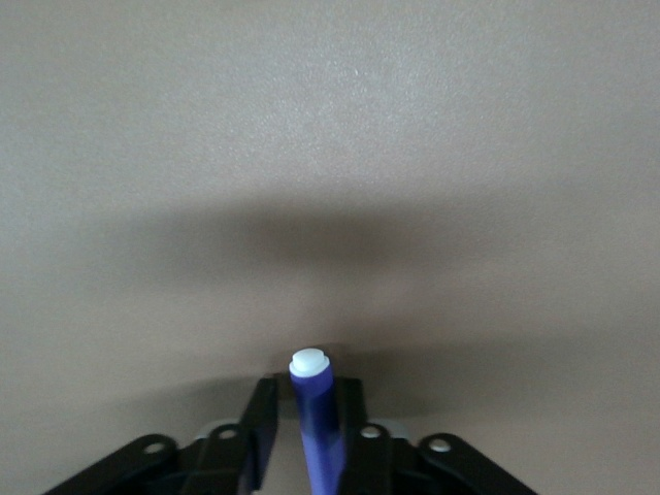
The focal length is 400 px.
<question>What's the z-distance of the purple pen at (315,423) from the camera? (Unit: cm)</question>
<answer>around 14.6 cm</answer>
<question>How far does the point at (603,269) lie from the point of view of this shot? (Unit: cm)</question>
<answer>around 14.4 cm</answer>
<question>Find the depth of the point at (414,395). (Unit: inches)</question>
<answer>around 6.0 in</answer>
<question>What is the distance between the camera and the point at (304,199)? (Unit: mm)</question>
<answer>around 139 mm</answer>
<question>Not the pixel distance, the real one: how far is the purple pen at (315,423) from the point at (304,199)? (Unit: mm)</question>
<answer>around 82 mm</answer>
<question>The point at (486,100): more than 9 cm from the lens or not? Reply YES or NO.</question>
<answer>YES</answer>
